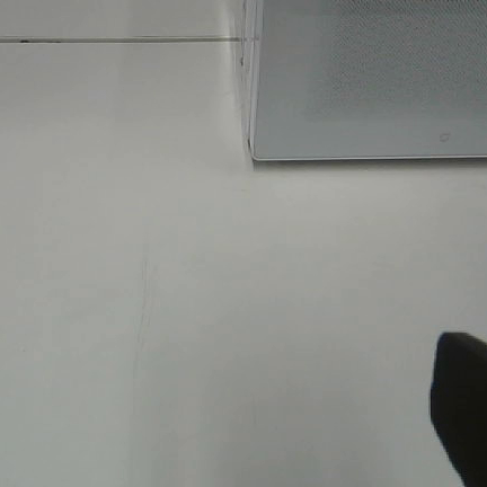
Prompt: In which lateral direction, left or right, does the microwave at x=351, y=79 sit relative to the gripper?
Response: right

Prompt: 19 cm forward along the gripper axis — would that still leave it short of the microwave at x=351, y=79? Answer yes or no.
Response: Yes.

